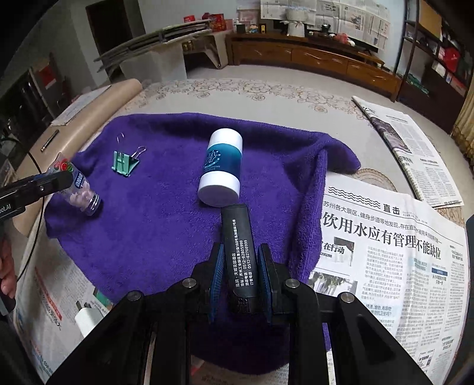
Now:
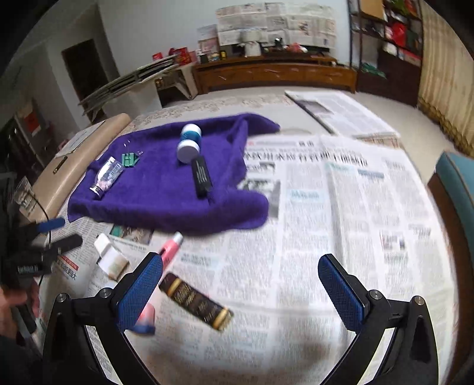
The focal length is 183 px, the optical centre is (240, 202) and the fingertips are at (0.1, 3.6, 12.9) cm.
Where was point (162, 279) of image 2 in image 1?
out of view
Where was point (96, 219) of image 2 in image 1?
[73, 260]
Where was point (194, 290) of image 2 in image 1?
out of view
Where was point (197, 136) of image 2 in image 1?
[237, 157]
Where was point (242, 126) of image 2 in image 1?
[321, 162]
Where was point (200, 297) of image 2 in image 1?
out of view
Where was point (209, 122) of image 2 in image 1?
[259, 131]
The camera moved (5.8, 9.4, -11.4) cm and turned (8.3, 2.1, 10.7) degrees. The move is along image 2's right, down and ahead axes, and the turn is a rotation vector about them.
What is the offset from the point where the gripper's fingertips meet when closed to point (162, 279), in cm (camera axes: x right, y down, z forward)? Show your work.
Same point in image 1: out of view, so can't triangulate
Depth by eye: about 16.2 cm
Right of the camera: about -7.9 cm
Down from the camera: about 7.8 cm
Offset = (right, down, depth) - fingertips = (-7.9, 7.8, 16.2) - (0.1, 3.6, 12.9) = (-8.0, 4.2, 3.3) cm
Would closing now pinch that exact spot? no
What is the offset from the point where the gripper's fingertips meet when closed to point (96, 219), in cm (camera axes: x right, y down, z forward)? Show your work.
Same point in image 1: (73, 260)
Lens distortion: too large to triangulate
Depth by eye: about 23.5 cm
Right of the camera: about -24.2 cm
Down from the camera: about 2.8 cm
Offset = (right, down, depth) - fingertips = (-24.2, 2.8, 23.5) - (0.1, 3.6, 12.9) = (-24.3, -0.8, 10.6) cm
Would closing now pinch that exact spot? no
